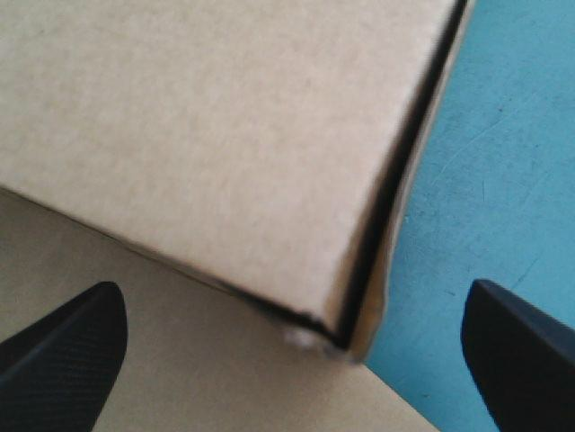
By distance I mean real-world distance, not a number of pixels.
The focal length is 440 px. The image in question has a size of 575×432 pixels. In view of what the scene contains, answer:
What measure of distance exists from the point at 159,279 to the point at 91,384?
0.174 meters

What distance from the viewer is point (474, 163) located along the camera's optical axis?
0.893 ft

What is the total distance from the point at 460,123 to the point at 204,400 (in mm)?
224

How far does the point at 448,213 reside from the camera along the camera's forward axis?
0.264 meters

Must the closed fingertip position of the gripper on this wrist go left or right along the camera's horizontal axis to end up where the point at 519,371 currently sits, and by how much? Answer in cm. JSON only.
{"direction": "right", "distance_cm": 4.9}

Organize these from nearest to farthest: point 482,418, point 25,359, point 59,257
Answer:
1. point 25,359
2. point 482,418
3. point 59,257

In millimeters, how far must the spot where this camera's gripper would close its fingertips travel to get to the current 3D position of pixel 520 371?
56

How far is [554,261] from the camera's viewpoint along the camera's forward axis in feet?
0.808

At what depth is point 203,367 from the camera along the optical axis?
0.825 feet

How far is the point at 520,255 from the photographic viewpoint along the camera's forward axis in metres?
0.250

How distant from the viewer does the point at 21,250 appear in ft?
0.966

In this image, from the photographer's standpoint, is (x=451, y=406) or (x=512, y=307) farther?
(x=451, y=406)

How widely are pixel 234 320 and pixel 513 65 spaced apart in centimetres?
24.0

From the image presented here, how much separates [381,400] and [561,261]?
0.124 metres

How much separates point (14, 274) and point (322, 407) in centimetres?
21.1

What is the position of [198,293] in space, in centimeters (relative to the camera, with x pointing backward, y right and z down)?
(-26.7, -5.3, 5.9)

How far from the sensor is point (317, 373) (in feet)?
0.795

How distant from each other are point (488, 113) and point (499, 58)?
4.3cm

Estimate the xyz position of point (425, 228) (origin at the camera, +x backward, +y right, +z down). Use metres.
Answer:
(-0.263, 0.082, 0.019)

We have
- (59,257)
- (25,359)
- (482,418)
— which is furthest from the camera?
(59,257)

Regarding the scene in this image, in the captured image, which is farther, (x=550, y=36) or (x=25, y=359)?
(x=550, y=36)

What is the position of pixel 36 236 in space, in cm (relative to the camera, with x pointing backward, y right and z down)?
(-29.6, -16.6, 2.7)

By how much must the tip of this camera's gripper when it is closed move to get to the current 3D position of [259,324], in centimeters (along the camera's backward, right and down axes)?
(-13.4, -1.7, 4.2)

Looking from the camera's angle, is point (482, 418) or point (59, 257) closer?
point (482, 418)

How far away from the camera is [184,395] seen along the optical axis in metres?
0.247

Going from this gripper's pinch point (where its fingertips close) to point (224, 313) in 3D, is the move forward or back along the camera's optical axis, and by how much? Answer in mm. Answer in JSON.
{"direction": "forward", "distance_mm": 138}

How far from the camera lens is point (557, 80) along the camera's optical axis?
283 mm
